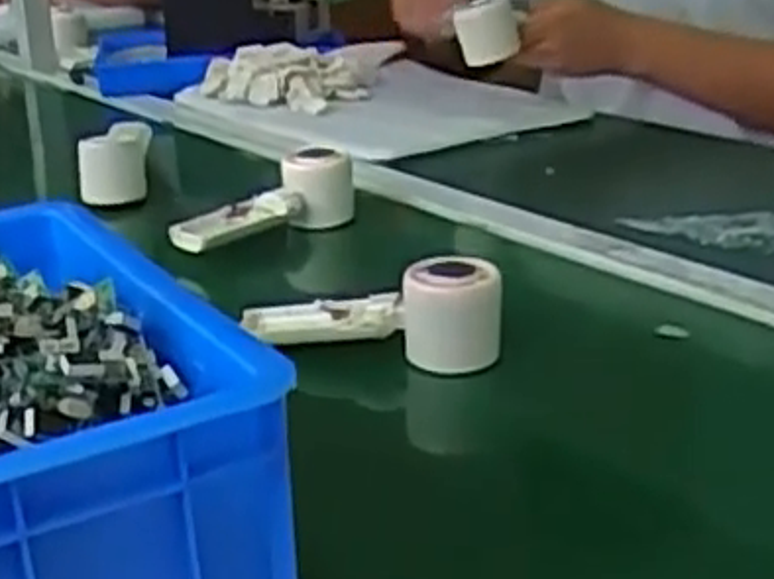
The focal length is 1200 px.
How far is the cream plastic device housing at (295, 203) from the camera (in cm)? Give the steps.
Edge pixels: (167, 228), (354, 193)
True span ≈ 15.2 cm
Span in the image = sqrt((354 - 167)^2 + (228 - 193)^2) = 190 px
Distance from the camera = focal length * true span / span in the image = 1200 * 15.2 / 190 = 96.0 cm
